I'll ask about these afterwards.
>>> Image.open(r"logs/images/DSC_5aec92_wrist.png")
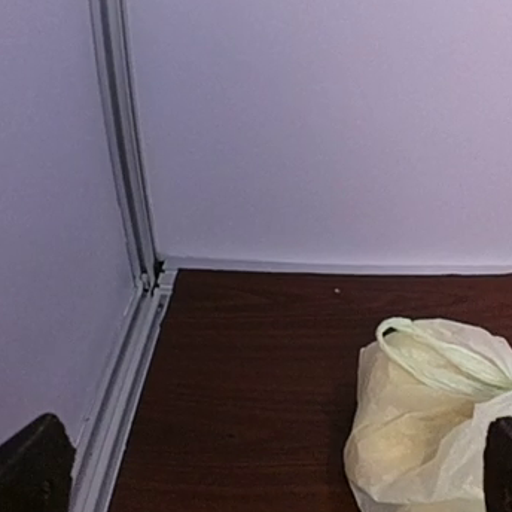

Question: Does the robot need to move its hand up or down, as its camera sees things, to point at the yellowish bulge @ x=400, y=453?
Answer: down

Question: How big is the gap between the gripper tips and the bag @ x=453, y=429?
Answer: 26.0 cm

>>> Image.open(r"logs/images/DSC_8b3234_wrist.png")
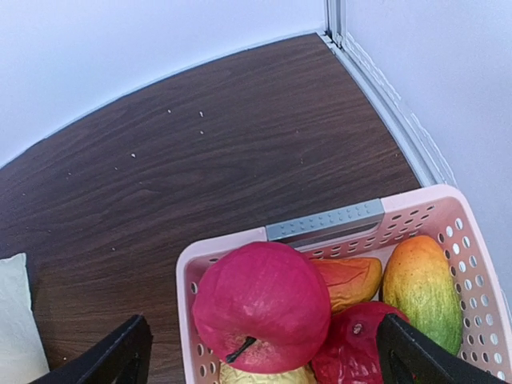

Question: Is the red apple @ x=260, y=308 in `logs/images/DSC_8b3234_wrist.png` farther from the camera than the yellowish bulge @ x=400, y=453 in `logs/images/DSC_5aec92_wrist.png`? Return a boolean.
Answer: false

